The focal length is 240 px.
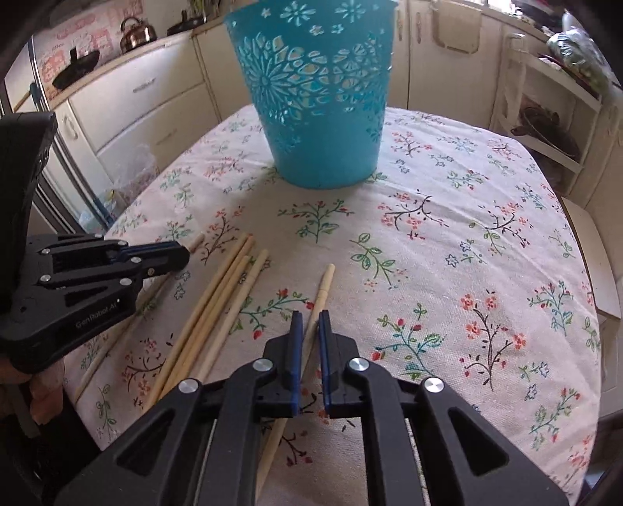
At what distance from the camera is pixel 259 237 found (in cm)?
17.5

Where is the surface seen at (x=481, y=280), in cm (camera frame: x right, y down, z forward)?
(11.2, 1.3, 12.9)

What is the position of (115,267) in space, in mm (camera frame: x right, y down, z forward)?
(-111, 4, 102)

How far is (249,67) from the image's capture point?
0.401 feet

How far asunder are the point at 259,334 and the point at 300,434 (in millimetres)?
60

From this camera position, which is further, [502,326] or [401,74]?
[401,74]

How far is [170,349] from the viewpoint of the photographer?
12.7 centimetres

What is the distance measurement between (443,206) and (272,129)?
0.495 ft

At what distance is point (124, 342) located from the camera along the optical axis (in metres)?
0.129

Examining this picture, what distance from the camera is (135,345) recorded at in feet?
0.421

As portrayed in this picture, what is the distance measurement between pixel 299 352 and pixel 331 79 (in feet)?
0.495

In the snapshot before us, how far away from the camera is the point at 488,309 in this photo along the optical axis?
4.60 inches

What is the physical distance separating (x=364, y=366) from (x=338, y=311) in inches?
2.28

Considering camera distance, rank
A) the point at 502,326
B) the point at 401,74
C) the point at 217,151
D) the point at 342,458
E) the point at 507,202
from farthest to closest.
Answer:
the point at 401,74, the point at 217,151, the point at 507,202, the point at 502,326, the point at 342,458

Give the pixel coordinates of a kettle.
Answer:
[134, 33]

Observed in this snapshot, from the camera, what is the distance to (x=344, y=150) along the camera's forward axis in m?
0.169

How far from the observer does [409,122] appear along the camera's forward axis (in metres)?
0.270

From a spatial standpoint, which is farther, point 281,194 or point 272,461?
point 281,194
